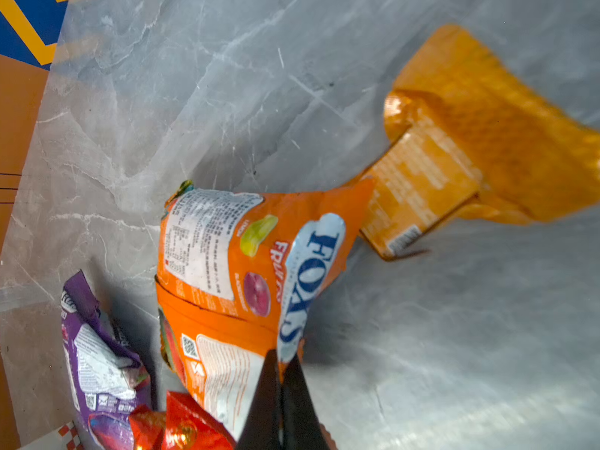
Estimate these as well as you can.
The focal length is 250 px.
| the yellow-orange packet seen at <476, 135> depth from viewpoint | 9 cm |
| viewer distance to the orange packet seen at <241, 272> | 10 cm |
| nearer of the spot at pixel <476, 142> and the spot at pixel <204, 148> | the spot at pixel <476, 142> |
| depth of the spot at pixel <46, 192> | 33 cm |
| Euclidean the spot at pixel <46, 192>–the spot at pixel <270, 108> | 40 cm |
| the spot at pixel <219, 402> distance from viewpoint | 12 cm |
